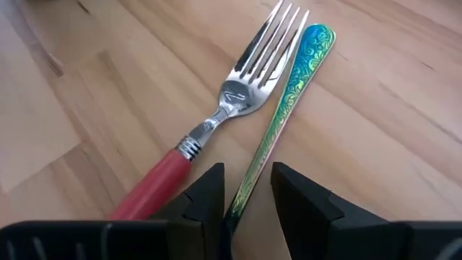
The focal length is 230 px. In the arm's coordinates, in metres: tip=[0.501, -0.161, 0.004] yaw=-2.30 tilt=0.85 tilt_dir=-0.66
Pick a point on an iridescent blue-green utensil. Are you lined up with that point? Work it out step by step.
Iridescent blue-green utensil: pixel (284, 108)
Where the gripper would land, going straight down: (251, 174)
Error right in the picture ≈ 0.019 m
Error up in the picture ≈ 0.034 m
Picture right, in the arm's axes = (cos(yaw), sin(yaw)) = (cos(-2.30), sin(-2.30)) = (-0.666, -0.746)
Picture up, in the arm's axes = (-sin(yaw), cos(yaw)) = (0.746, -0.666)
Move = error right × picture right + error up × picture up = 0.019 × (-0.666, -0.746) + 0.034 × (0.746, -0.666) = (0.013, -0.037) m
Goal = tip + move = (0.501, -0.161) + (0.013, -0.037) = (0.514, -0.198) m
Length of the move = √(0.013² + (-0.037)²) = 0.039 m
Lined up (within 0.02 m)? 0.039 ≥ 0.02, so no
